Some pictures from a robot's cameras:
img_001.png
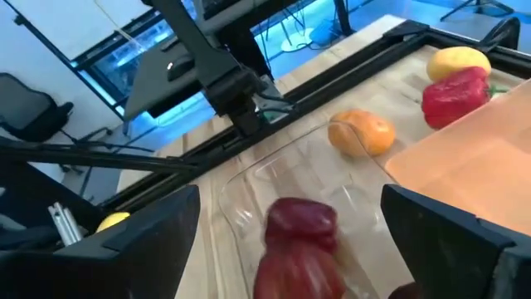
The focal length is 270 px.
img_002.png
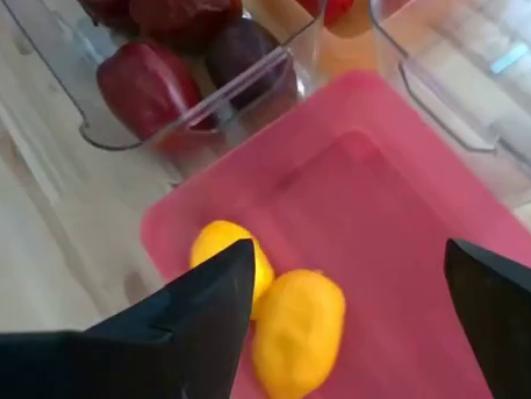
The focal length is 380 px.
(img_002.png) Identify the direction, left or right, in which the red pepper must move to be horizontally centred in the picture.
right
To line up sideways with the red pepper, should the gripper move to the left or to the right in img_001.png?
right
